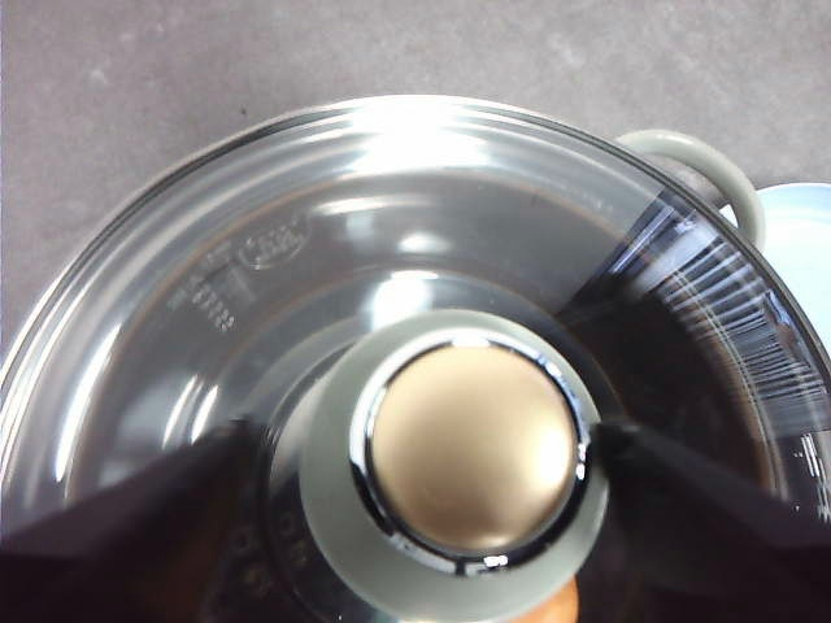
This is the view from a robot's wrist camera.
(1) Should the TCP slide left or right to align with the lid at column 342, row 221?
Solution: Left
(2) What's the forward offset of the lid at column 342, row 221 from the fingertips along the tool axis?
Solution: 9.3cm
(3) I'm the arm. In my wrist camera, how far is the lid at column 342, row 221 above or below where I'm pointing?
Solution: Up: 2.9cm
